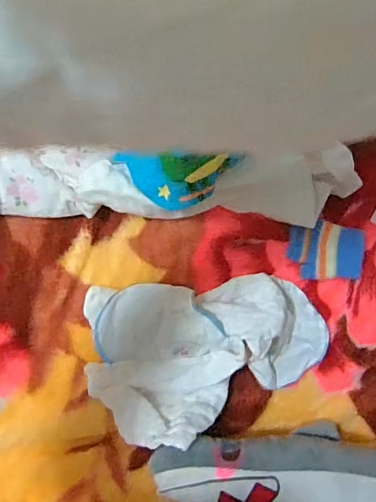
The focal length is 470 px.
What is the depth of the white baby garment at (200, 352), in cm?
46.9
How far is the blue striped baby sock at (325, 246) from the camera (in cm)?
49.8
